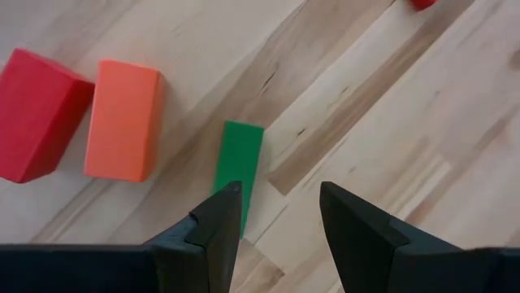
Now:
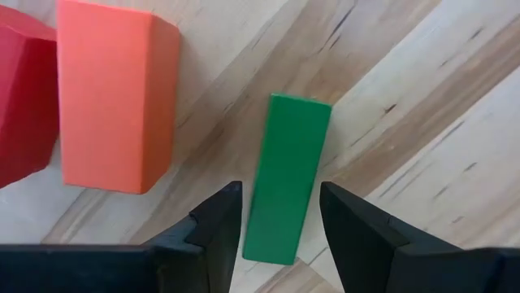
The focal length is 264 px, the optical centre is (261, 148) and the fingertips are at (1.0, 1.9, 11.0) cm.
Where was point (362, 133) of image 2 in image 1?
[284, 148]
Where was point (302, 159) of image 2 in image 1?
[246, 163]
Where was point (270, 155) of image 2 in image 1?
[225, 161]
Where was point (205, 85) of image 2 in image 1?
[182, 115]
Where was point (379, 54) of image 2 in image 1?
[292, 100]
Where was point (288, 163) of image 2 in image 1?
[237, 166]
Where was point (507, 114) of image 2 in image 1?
[368, 137]
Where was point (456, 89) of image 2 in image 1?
[337, 121]
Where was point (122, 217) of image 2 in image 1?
[113, 208]
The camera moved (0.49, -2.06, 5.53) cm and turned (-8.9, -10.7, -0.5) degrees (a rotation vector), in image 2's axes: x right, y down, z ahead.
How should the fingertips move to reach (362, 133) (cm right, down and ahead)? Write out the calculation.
Match in image 1: (284, 148)
Lens distortion: small
With the camera's turn undone = (284, 148) rotated by (8.9, 10.7, 0.5) degrees = (336, 106)
Shift in y = 106 - 133 = -27 px
Pixels from centre = 106 - 148 = -42 px
Depth = (focal length * move down - pixels from centre * move ahead) / shift = (264 * (-2.06) - (-42) * 5.53) / (-27) = (-543.84 - (-232.26)) / (-27) = -311.58 / (-27) = 11.5 cm
Right of the camera = (x - centre x) * depth / focal length = (362 - 261) * 11.5 / 264 = 4.4 cm
Down from the camera = (y - centre y) * depth / focal length = (133 - 148) * 11.5 / 264 = -0.7 cm
From the fingertips = (right, down, depth) - fingertips = (4.4, -0.7, 11.5) - (1.0, 1.9, 11.0) = (3.4, -2.6, 0.5) cm
Between the fingers? no
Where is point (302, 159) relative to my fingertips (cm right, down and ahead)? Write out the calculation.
Match in image 1: (246, 163)
Lens distortion: small
With the camera's turn undone = (246, 163) rotated by (8.9, 10.7, 0.5) degrees = (296, 122)
Shift in y = 122 - 159 = -37 px
Pixels from centre = 122 - 148 = -26 px
Depth = (focal length * move down - pixels from centre * move ahead) / shift = (264 * (-2.06) - (-26) * 5.53) / (-37) = (-543.84 - (-143.78)) / (-37) = -400.06 / (-37) = 10.8 cm
Right of the camera = (x - centre x) * depth / focal length = (302 - 261) * 10.8 / 264 = 1.7 cm
Down from the camera = (y - centre y) * depth / focal length = (159 - 148) * 10.8 / 264 = 0.5 cm
From the fingertips = (right, down, depth) - fingertips = (1.7, 0.5, 10.8) - (1.0, 1.9, 11.0) = (0.7, -1.4, -0.2) cm
Between the fingers? maybe
